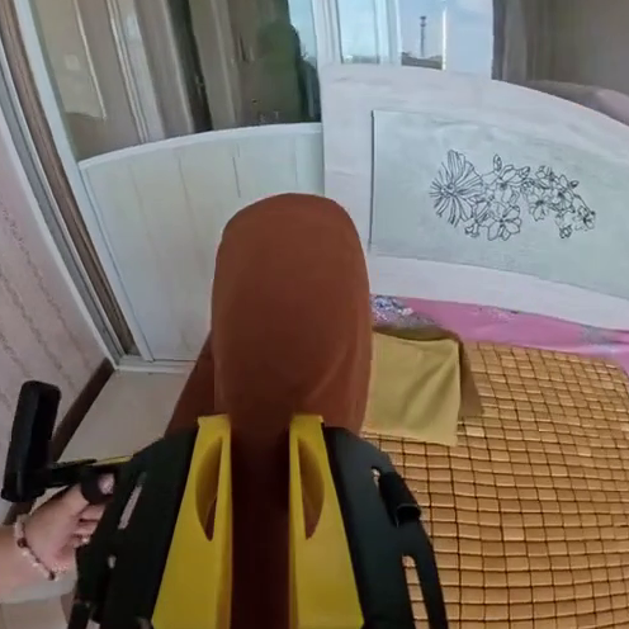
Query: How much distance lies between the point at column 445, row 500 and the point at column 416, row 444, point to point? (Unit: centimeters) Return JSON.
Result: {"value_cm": 11.8}
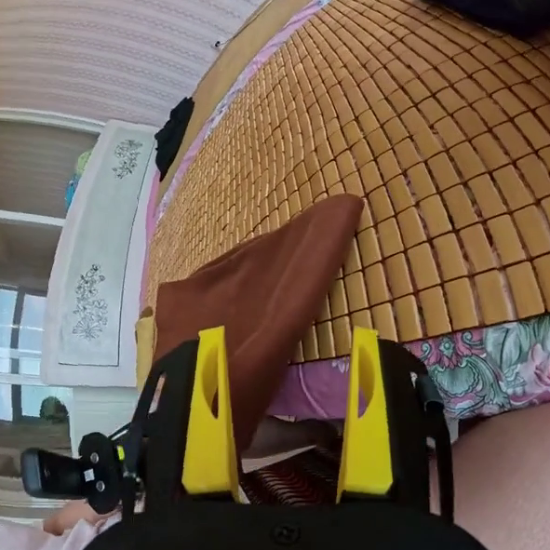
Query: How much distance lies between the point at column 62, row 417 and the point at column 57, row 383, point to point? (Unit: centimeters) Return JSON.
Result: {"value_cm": 23.7}
